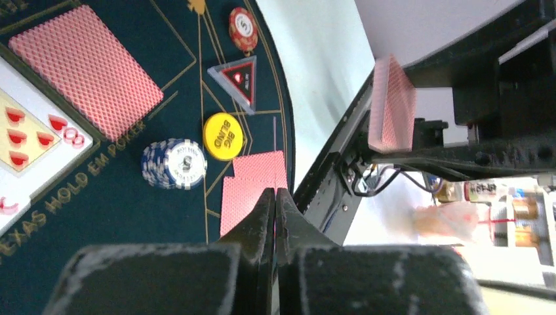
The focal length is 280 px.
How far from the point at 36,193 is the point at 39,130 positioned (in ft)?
0.139

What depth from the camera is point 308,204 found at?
1.402 feet

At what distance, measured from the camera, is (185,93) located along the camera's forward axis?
10.97 inches

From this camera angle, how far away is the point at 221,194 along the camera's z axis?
30.3 cm

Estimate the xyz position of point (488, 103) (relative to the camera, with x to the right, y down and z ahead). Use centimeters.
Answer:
(16.3, -4.3, 21.8)

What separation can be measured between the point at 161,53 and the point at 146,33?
20 millimetres

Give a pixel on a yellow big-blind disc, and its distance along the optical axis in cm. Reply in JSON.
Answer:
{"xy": [223, 136], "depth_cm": 30.2}

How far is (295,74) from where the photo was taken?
426 millimetres

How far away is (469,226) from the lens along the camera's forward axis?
0.690m

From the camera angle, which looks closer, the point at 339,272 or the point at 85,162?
the point at 339,272

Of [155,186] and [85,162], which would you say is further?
[155,186]

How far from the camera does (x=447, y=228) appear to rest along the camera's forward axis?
0.721 metres

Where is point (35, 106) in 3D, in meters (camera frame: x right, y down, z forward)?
(-0.167, -0.035, 0.190)

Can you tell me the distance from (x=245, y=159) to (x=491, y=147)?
0.232 meters

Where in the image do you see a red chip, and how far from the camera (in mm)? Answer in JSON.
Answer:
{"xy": [242, 27], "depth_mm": 330}

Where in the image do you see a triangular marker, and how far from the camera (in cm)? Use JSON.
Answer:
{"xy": [237, 80], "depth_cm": 31.9}

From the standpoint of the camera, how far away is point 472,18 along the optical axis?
587 mm

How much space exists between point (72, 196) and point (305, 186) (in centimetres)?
30.2

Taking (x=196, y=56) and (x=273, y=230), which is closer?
(x=273, y=230)

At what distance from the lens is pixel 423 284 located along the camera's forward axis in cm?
3.1
